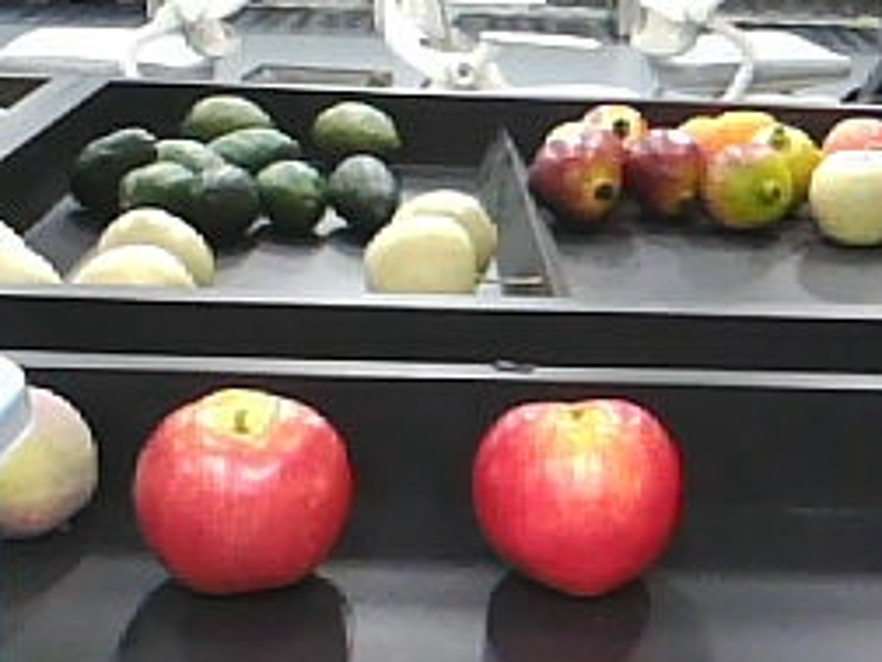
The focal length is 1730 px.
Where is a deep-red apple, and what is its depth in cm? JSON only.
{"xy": [246, 467], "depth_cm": 76.8}
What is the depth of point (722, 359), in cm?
101.0
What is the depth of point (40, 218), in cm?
137.9
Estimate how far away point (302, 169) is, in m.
1.395
